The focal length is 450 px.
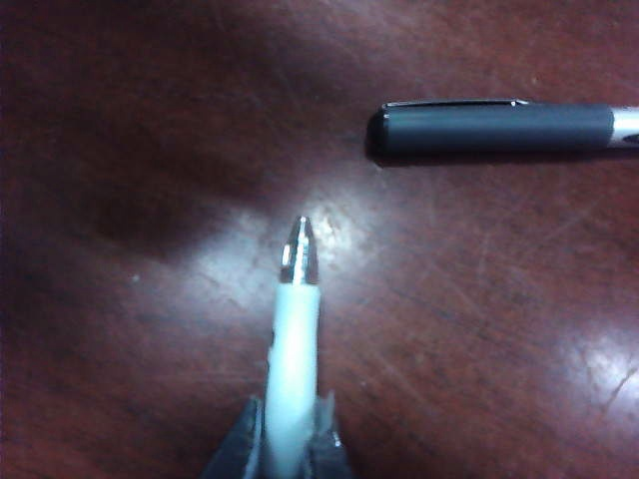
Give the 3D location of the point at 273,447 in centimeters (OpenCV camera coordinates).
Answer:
(-1.1, 4.3, 9.3)

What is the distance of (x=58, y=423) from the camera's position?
4.02 inches

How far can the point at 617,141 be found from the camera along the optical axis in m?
0.113

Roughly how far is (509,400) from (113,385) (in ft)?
0.300

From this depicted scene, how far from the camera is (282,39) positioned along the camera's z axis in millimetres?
123

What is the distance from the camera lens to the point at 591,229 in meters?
0.115

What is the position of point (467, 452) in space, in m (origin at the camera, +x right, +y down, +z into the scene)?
(0.032, 0.049, 0.104)

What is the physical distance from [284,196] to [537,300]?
67mm

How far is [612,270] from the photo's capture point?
0.372 ft

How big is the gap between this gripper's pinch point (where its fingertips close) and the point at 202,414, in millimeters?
21

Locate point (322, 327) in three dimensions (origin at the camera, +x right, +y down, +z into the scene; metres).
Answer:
(-0.001, 0.021, 0.108)

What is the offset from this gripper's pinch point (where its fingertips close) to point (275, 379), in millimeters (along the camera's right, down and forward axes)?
(-2, -7, 1)

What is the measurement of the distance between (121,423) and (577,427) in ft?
0.343

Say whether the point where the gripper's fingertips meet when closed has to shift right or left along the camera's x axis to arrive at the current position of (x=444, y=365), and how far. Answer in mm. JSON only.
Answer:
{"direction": "right", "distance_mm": 37}

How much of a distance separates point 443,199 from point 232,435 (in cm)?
7.3

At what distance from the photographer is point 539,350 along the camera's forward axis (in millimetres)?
109

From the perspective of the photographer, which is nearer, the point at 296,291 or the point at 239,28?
the point at 296,291

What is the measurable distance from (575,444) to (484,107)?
0.082 metres

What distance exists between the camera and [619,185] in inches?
4.64

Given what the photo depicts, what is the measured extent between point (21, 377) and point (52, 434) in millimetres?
15

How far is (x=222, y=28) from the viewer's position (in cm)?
12.3

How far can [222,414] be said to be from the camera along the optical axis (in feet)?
0.340
